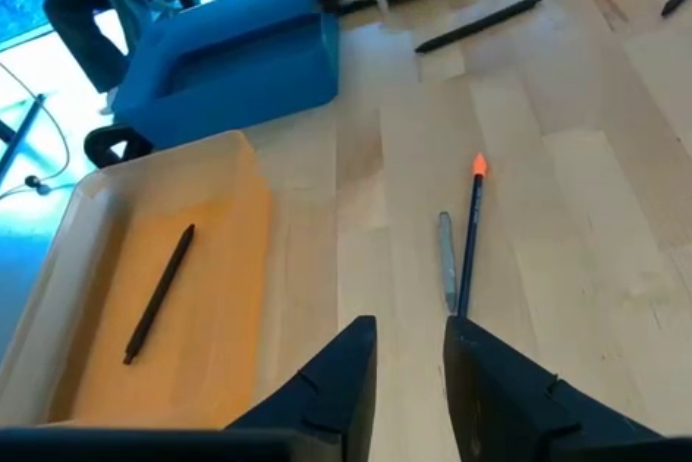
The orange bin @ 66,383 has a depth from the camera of 41 cm.
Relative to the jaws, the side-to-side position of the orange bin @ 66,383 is 27 cm to the left.
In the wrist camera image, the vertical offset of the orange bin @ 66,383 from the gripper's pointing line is 18 cm down.
